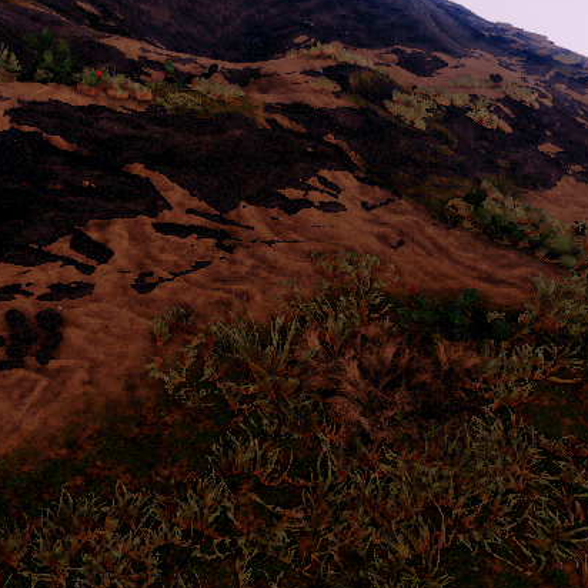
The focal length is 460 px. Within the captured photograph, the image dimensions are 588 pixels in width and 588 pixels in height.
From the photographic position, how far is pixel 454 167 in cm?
741

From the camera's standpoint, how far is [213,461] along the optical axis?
2.32m

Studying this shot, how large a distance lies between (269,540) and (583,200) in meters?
8.61

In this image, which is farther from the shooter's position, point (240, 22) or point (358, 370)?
point (240, 22)

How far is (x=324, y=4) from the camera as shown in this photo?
13.8m

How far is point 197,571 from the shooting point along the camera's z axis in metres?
1.80

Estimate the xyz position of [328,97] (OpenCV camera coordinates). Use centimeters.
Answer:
(60, -335, 762)

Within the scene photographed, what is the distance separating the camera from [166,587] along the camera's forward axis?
1770 mm

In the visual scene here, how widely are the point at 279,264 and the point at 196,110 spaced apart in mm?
2534

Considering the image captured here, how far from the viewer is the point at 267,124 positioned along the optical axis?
235 inches

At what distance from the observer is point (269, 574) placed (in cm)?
179

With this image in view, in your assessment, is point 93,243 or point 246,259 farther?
point 246,259

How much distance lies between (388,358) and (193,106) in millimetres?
4081

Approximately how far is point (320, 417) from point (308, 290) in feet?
5.07

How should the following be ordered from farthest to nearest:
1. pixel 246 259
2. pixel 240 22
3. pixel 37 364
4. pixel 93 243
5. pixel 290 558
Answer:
pixel 240 22 > pixel 246 259 > pixel 93 243 > pixel 37 364 > pixel 290 558

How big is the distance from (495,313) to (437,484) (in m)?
1.89

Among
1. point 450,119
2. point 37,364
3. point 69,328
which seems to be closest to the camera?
point 37,364

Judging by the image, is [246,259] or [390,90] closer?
[246,259]

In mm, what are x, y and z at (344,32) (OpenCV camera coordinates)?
(1510, -7777, 13167)

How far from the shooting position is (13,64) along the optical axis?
17.9ft

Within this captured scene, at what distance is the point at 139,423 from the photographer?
2.49 m

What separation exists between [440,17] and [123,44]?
44.3ft

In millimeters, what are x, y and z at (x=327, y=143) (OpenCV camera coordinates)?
(476, -2121, 6297)
